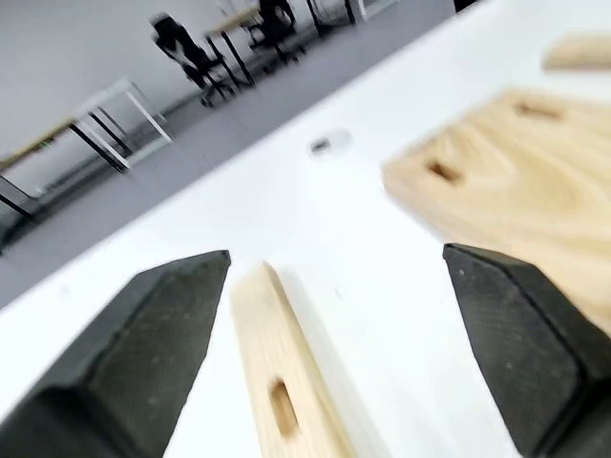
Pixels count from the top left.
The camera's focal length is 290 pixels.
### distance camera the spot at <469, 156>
Roughly 235 mm.

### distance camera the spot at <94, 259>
Roughly 428 mm.

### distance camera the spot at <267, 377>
Roughly 175 mm.

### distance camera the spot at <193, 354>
Roughly 75 mm.

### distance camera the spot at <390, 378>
Roughly 171 mm.

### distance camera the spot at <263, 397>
Roughly 168 mm.

